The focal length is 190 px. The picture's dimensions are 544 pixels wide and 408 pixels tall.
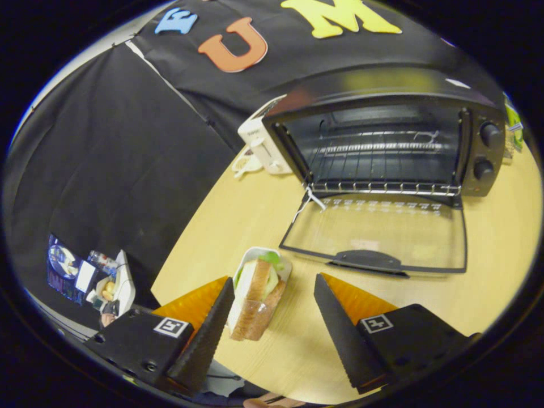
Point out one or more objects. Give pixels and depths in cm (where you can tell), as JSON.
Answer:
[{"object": "wooden table", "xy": [496, 266]}, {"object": "green packet", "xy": [514, 122]}, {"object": "wrapped sandwich", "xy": [259, 292]}, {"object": "black toaster oven", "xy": [389, 135]}, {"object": "white appliance", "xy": [263, 144], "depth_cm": 36.8}]

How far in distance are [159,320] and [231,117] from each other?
90.1 cm

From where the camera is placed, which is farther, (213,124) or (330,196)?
(213,124)

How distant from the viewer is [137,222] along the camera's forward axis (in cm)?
68.3

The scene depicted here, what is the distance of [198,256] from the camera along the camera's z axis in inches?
15.86

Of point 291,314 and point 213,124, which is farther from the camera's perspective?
point 213,124

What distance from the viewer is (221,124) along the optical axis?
827 millimetres

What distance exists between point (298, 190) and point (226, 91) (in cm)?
64.2

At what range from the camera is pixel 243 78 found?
0.58m

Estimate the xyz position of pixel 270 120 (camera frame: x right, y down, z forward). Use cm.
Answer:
(-0.3, -13.3, 23.5)

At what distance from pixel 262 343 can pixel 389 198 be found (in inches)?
13.22

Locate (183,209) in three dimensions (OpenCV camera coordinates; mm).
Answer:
(-438, 27, 846)

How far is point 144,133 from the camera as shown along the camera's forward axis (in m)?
0.65

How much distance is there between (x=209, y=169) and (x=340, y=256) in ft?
2.79

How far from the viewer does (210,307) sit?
0.09 meters

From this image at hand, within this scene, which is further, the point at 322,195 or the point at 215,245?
the point at 215,245

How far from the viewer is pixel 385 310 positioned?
2.80 inches

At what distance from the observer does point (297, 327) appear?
0.20 meters
